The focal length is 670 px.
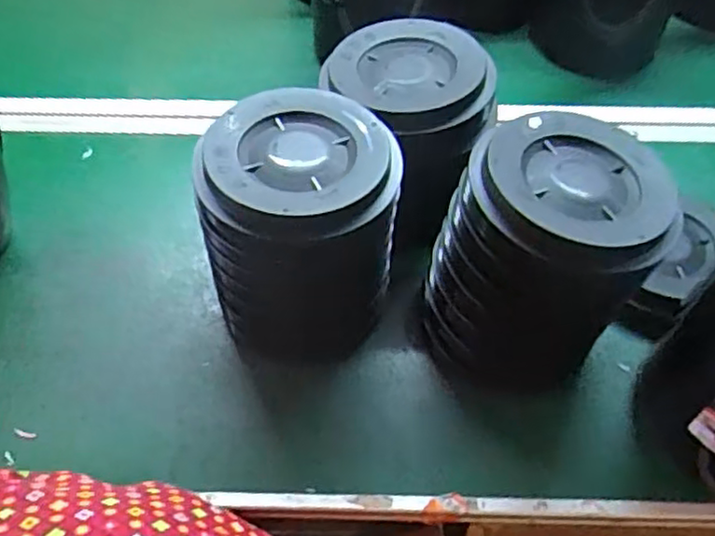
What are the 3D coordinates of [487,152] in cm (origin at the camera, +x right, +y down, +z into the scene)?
(7.5, -6.7, 38.8)

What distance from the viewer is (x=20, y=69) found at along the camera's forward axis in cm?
104.0

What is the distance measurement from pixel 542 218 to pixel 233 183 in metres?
0.171

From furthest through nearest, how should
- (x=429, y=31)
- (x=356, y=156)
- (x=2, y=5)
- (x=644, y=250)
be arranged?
(x=2, y=5) > (x=429, y=31) > (x=356, y=156) > (x=644, y=250)

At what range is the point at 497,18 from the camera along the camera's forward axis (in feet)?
2.154

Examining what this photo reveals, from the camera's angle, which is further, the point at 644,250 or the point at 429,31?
the point at 429,31

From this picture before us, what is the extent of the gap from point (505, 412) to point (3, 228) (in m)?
0.401

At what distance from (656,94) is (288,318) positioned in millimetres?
435

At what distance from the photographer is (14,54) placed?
1.024 meters

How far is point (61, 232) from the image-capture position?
21.10 inches

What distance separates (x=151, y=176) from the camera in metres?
0.570

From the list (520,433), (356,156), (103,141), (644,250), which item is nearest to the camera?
(644,250)

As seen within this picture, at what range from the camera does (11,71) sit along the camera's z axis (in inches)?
41.08

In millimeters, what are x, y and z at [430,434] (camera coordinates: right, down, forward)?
(48, 109, 440)

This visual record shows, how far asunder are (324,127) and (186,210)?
0.178 meters

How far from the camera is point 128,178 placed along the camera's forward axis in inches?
22.47

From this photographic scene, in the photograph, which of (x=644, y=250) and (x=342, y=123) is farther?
(x=342, y=123)

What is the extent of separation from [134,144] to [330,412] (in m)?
0.313

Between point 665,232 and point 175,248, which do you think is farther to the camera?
point 175,248

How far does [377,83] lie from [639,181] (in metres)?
0.188

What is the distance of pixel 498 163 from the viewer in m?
0.380

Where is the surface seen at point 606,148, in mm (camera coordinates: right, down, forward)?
(149, -71, 400)

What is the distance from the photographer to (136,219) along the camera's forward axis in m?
0.543
